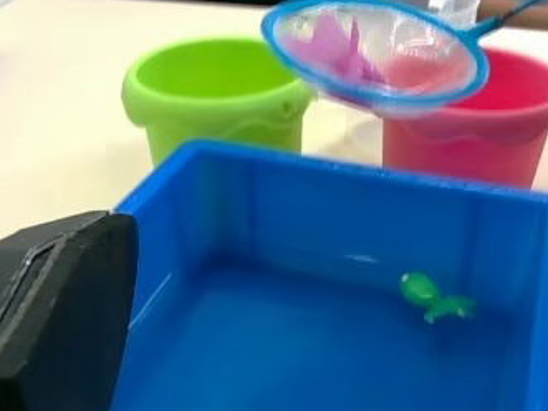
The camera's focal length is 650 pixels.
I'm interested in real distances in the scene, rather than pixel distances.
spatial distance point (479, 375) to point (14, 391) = 26.0 cm.
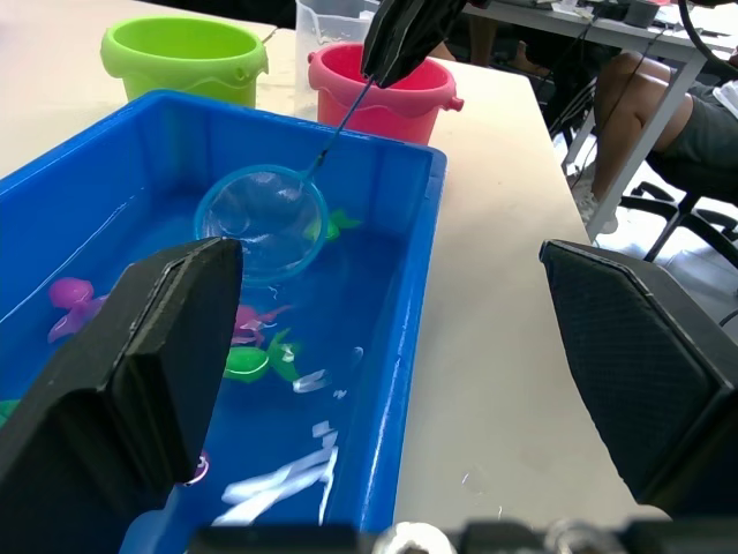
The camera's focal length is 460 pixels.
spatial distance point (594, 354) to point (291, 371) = 16.1 cm.
